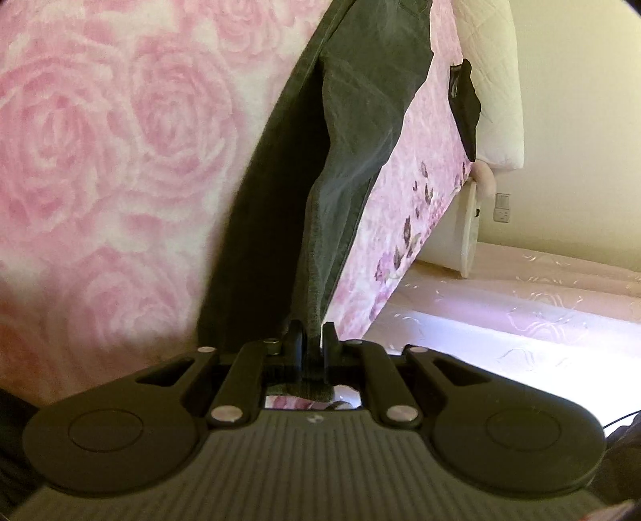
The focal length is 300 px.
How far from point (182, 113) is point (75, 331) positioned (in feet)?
0.50

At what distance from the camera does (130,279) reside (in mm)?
159

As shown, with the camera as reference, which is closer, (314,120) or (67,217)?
(67,217)

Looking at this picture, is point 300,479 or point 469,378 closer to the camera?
point 300,479

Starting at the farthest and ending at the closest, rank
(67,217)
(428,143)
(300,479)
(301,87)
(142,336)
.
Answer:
(428,143) > (301,87) > (142,336) > (67,217) > (300,479)

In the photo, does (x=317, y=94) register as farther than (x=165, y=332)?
Yes

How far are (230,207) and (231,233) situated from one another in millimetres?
19

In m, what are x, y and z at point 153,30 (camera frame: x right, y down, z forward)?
(-0.105, -0.148, 0.128)

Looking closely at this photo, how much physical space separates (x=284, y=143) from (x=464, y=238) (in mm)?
1109

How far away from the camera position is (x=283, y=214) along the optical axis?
25.1 cm

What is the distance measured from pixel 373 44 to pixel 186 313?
390mm

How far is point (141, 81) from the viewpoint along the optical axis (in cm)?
13.6

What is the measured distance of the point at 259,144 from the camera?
22.5 centimetres

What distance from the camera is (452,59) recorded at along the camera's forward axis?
0.78m

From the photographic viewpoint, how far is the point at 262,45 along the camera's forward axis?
8.01 inches

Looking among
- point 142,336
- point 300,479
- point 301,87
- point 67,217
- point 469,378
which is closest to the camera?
point 300,479

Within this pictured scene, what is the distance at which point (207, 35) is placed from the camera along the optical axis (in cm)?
16.2

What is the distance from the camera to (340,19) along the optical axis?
0.27m

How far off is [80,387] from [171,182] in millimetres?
147

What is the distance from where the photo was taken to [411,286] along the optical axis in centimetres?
134.3

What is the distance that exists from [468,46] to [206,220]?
1.06 metres

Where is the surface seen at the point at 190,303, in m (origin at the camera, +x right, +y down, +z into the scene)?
(-0.090, 0.031, 0.199)

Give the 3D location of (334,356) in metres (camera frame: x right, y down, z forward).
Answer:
(0.006, 0.034, 0.101)
